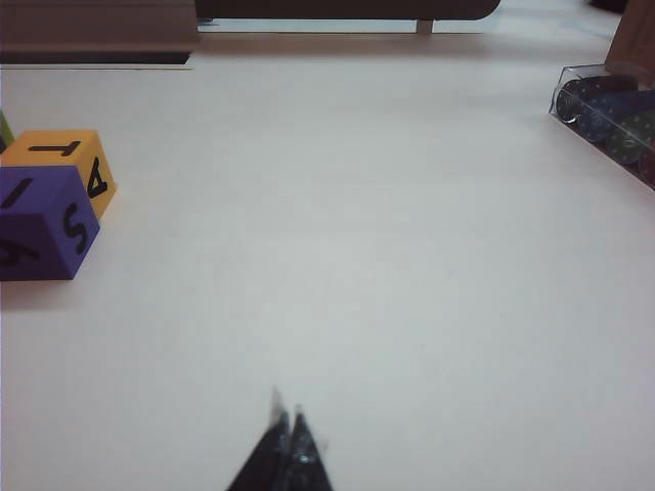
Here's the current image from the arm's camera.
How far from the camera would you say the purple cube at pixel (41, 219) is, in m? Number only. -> 0.257
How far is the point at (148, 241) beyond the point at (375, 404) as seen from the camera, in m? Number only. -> 0.092
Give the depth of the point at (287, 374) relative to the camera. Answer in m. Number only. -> 0.234
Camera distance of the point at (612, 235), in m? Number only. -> 0.326
